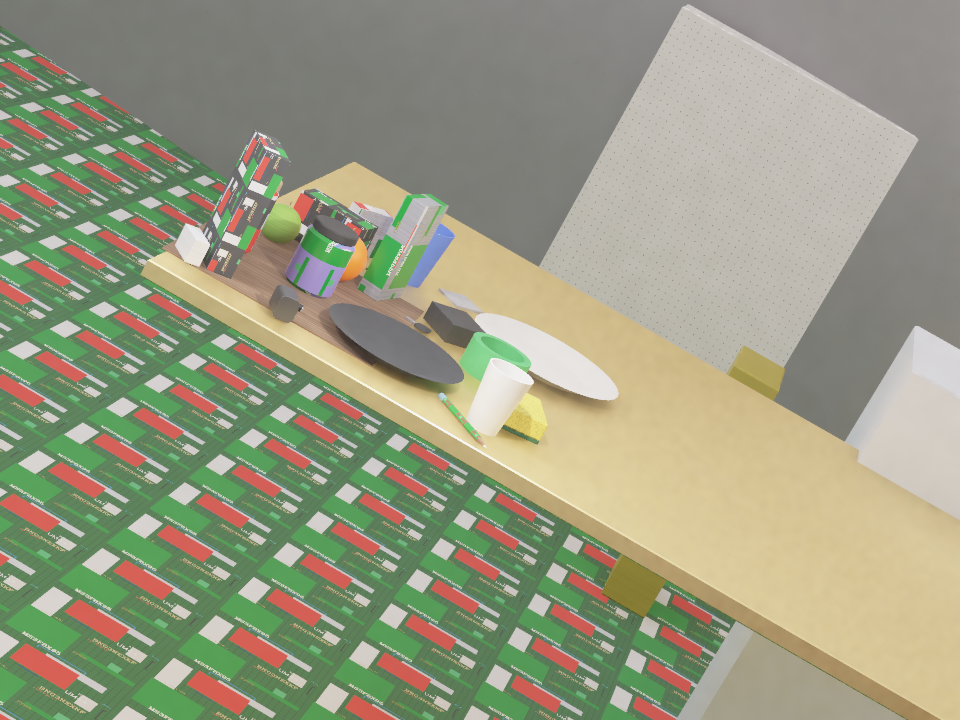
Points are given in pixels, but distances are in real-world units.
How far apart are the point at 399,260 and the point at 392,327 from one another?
0.158 m

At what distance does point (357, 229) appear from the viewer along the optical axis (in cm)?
368.4

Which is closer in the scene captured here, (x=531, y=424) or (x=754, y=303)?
(x=531, y=424)

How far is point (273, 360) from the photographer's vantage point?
599.2cm

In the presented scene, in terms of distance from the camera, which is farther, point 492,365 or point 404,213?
point 404,213

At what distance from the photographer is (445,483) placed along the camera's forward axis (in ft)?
19.024

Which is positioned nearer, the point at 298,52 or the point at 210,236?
the point at 210,236

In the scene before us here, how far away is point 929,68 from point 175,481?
2.592m

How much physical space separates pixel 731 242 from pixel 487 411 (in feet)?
11.097

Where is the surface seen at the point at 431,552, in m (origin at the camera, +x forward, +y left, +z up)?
(5.331, 0.111, -0.439)

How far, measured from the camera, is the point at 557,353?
3.859m

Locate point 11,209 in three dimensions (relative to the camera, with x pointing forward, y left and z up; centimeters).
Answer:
(603.9, 121.2, 38.9)

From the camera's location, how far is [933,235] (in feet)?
21.079

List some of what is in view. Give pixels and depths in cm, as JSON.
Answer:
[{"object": "charger", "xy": [284, 303], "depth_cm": 329.9}, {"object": "box", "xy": [451, 324], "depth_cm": 362.3}]

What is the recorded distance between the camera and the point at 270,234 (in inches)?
142.65

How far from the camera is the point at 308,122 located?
7207 mm

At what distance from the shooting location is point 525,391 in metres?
3.297

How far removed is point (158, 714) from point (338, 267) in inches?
38.59
